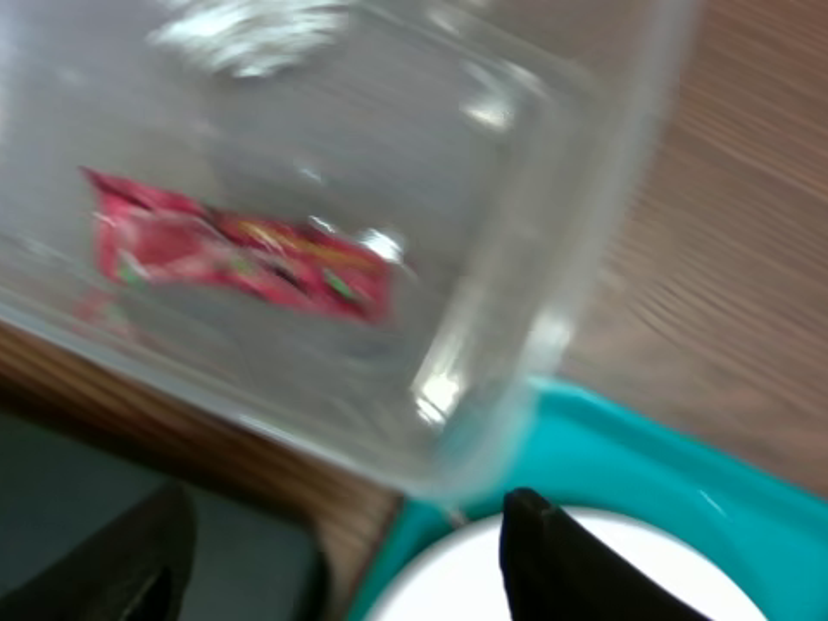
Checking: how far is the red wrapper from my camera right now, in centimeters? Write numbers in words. Twenty-five centimetres
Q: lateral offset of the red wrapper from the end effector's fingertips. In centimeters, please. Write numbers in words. Left by eight centimetres
